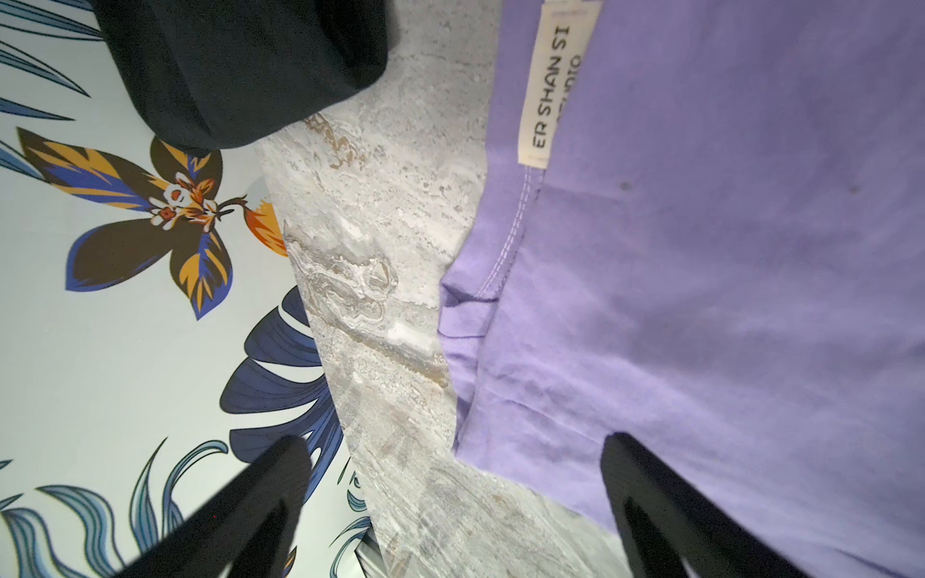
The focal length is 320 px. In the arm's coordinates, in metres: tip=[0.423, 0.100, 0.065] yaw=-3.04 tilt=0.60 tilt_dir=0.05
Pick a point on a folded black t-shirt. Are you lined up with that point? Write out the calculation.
Folded black t-shirt: pixel (239, 65)
Spot straight below the gripper: (531, 347)
Gap right in the picture ≈ -0.113 m
Gap up in the picture ≈ 0.101 m
Picture right, in the arm's axes = (cos(yaw), sin(yaw)) = (cos(-3.04), sin(-3.04)) = (-0.995, -0.101)
Picture up, in the arm's axes = (-sin(yaw), cos(yaw)) = (0.101, -0.995)
Move = gap right × picture right + gap up × picture up = -0.113 × (-0.995, -0.101) + 0.101 × (0.101, -0.995) = (0.123, -0.089) m
New position = tip + move = (0.423, 0.100) + (0.123, -0.089) = (0.546, 0.011) m
Distance to move = √(0.123² + (-0.089)²) = 0.152 m
Lined up (within 0.02 m)? 0.152 ≥ 0.02, so no
